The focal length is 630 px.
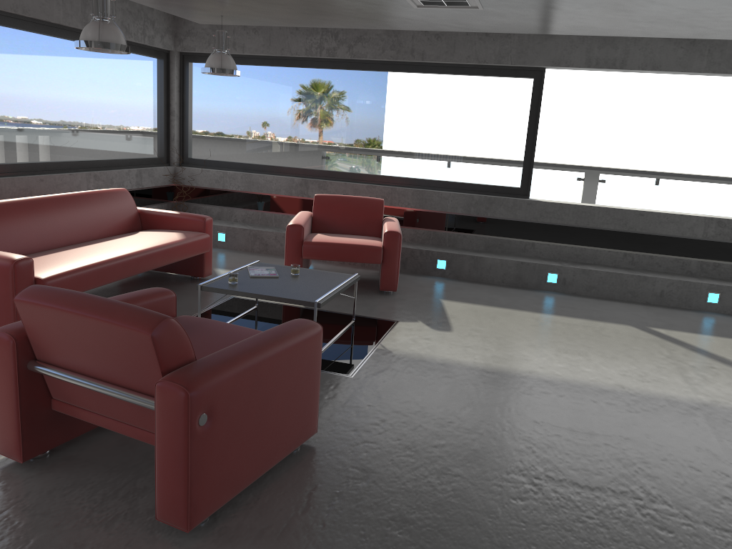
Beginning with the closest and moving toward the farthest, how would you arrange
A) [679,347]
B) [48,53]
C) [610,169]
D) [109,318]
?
[109,318] → [679,347] → [48,53] → [610,169]

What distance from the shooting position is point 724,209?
9076 millimetres

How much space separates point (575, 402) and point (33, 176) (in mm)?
5427

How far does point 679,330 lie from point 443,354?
2.60 meters

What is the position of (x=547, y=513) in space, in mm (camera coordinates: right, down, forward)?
(831, 1092, 2894)

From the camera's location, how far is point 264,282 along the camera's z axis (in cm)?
496

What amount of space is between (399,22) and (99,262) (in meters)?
3.47

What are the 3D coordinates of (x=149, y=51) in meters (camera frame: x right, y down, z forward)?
(-2.71, -2.79, 7.94)

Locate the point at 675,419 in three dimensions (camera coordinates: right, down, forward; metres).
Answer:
(1.96, 0.91, 4.01)

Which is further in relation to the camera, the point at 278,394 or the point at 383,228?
the point at 383,228

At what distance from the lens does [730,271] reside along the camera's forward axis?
699 centimetres

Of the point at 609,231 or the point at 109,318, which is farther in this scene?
the point at 609,231

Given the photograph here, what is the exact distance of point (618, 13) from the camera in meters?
4.88

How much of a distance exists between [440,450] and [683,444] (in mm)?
1456

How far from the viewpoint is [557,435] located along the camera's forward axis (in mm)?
3667

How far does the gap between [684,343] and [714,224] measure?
80.7 inches

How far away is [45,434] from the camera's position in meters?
3.01

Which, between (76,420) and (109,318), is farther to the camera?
(76,420)

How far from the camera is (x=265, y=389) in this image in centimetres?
283

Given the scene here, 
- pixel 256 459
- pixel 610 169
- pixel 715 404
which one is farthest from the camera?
pixel 610 169

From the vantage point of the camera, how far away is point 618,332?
5.79 metres

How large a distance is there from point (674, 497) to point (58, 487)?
114 inches

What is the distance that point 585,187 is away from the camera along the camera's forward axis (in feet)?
31.0
